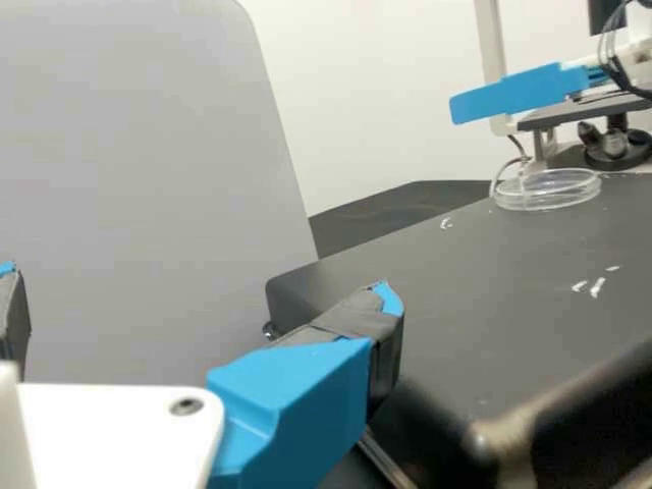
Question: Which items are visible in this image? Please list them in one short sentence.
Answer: The image shows blue and black gripper fingers, a dark table, a clear round dish, small white pieces, a grey panel, and part of another robotic device with a blue part.

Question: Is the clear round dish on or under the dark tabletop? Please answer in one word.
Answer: On

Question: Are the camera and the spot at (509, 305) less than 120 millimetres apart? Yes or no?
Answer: No.

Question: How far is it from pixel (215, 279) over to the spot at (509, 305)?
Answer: 216 millimetres.

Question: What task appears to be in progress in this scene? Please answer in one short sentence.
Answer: A robot appears to be preparing to handle small white pieces and a clear dish on a dark surface.

